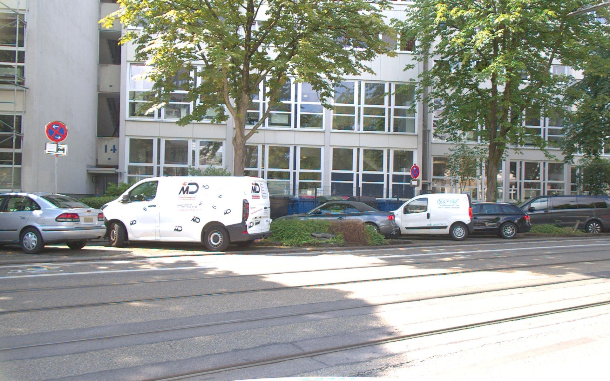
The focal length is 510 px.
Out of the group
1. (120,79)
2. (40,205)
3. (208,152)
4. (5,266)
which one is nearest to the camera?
(5,266)

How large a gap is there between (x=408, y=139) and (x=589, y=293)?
22762mm

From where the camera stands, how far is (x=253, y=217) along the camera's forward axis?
13530mm

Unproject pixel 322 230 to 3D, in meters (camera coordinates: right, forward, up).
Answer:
(0.40, 15.92, -1.29)

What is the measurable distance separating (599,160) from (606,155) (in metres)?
4.84

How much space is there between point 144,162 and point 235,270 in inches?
877

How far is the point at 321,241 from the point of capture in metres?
15.4

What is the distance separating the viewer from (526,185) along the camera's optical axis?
40881 millimetres

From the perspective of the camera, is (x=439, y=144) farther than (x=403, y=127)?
Yes

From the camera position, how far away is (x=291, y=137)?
29.3 meters

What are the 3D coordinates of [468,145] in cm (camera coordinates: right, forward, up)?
(970, 3140, 244)

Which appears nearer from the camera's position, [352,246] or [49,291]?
[49,291]

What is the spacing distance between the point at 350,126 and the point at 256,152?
6.65m

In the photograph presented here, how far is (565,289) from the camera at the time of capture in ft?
26.5

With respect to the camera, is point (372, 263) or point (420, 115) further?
point (420, 115)

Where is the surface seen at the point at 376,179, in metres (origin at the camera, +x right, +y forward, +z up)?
(3.88, 29.84, 0.45)

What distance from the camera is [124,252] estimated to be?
484 inches

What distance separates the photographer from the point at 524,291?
7.73 m

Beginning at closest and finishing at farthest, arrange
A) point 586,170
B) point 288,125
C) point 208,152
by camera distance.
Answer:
point 288,125
point 208,152
point 586,170

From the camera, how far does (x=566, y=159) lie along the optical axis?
3706 centimetres

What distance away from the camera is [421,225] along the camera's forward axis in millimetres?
19380

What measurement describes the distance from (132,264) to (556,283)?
26.1ft

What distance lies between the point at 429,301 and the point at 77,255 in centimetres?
837
